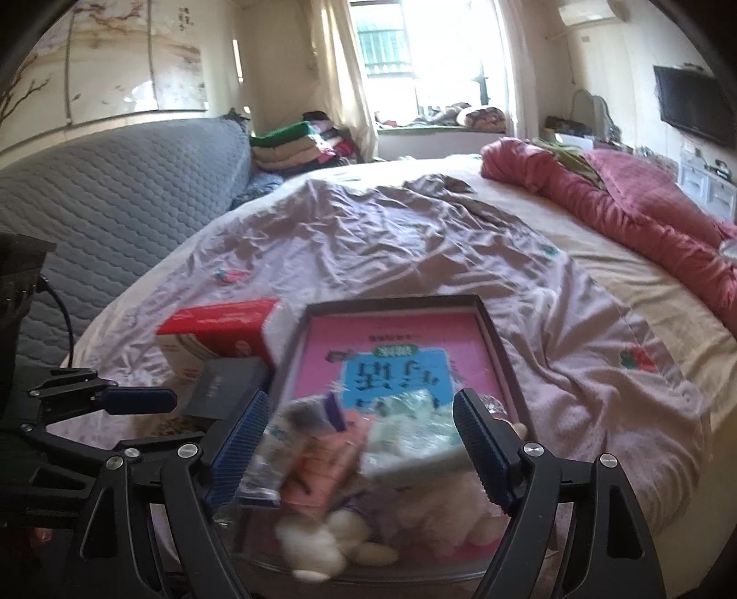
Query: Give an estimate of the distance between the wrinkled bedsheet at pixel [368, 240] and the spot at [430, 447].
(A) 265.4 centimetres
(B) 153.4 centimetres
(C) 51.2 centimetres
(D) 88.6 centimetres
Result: C
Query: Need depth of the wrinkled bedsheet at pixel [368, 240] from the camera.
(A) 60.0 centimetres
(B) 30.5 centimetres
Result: A
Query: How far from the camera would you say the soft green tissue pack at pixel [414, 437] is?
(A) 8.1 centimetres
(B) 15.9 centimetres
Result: B
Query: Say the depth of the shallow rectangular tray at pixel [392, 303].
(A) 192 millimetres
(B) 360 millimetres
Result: B
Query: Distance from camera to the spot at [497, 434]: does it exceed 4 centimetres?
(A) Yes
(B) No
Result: A
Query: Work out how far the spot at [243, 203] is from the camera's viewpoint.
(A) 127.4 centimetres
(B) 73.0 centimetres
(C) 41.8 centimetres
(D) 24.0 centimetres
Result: A
